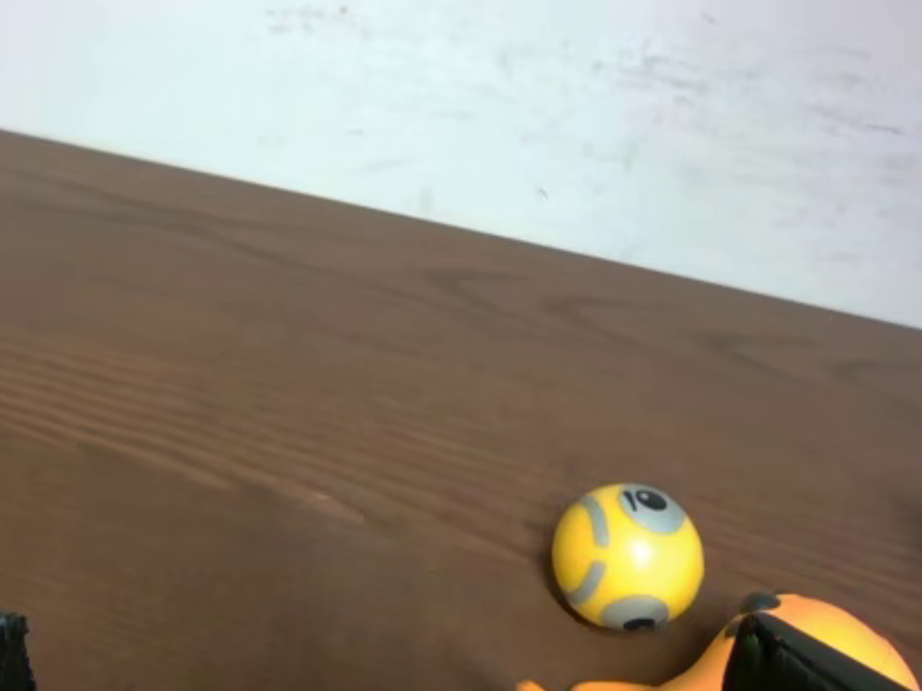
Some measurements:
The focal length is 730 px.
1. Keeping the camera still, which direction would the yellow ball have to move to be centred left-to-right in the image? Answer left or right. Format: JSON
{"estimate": "left"}
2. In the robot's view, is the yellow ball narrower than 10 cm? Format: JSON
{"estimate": true}
